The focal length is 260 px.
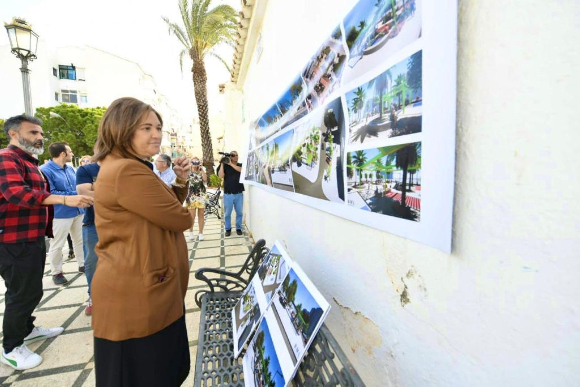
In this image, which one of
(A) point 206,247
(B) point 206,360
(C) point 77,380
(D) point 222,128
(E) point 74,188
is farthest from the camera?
(D) point 222,128

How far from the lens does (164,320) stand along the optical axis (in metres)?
1.36

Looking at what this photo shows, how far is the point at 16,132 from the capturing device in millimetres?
2213

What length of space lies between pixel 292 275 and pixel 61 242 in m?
3.92

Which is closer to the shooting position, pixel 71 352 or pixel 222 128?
pixel 71 352

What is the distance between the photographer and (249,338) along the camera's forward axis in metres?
1.55

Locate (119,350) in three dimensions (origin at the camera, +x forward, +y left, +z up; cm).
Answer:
(129, 85, -78)

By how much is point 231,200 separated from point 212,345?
14.7ft

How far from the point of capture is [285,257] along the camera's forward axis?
163cm

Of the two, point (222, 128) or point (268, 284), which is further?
point (222, 128)

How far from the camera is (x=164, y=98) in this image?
56.8 metres

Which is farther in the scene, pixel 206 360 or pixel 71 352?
pixel 71 352

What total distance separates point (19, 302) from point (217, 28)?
12.6 metres

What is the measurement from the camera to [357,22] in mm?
1136

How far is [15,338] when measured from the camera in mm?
2170

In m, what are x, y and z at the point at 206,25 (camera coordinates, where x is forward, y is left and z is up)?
(11.23, 3.64, 7.29)

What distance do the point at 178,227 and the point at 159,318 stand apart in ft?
1.56

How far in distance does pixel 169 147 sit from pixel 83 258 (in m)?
51.0

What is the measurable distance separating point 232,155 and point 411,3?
526cm

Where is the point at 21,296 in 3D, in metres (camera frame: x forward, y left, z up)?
(2.13, 2.21, -0.85)

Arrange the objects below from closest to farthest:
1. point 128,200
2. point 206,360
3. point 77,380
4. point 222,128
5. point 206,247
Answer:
point 128,200 < point 206,360 < point 77,380 < point 206,247 < point 222,128

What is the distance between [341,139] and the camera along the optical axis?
1.31 metres

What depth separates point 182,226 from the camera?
4.57 ft
